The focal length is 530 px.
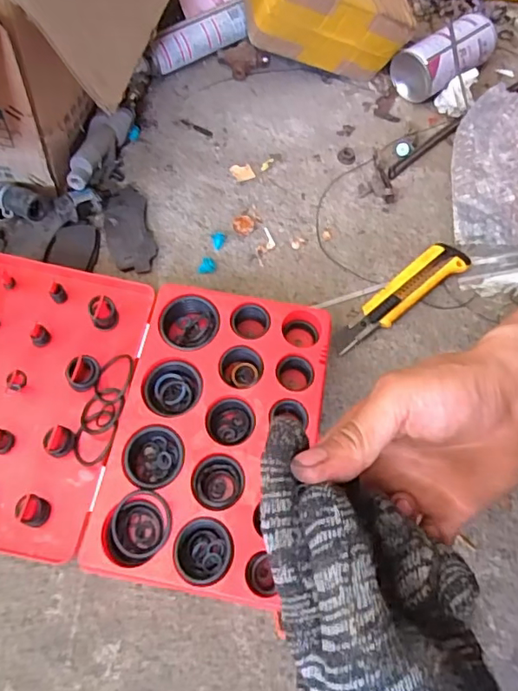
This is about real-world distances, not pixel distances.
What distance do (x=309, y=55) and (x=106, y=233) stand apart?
12.87 inches

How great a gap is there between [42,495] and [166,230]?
0.892ft

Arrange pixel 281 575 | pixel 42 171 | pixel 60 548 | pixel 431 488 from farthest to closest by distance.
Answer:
pixel 42 171 > pixel 60 548 > pixel 431 488 > pixel 281 575

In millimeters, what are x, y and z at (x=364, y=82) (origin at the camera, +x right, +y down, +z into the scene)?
(140, -352, 647)

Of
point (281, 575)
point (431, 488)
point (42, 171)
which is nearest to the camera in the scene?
point (281, 575)

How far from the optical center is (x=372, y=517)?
27.7cm

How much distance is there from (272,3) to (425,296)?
35.4cm

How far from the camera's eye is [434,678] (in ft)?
0.721

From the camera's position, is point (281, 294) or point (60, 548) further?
point (281, 294)

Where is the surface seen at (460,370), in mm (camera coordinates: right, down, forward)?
(102, 8, 274)

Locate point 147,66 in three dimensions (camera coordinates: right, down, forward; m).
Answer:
(-0.141, -0.357, 0.620)

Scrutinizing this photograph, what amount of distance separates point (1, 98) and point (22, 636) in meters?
0.427

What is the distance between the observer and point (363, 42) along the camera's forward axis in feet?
1.911

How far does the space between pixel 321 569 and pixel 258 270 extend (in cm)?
35.2

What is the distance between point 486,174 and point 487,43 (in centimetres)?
22.1

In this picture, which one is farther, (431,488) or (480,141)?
(480,141)

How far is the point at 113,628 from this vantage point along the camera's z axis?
44.0 centimetres

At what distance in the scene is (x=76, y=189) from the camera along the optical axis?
537mm

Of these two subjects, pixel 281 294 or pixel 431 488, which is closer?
pixel 431 488

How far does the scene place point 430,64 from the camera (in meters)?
0.596

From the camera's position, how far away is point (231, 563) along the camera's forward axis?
1.372 feet

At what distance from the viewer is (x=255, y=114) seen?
0.633 meters

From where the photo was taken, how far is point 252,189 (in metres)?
0.587
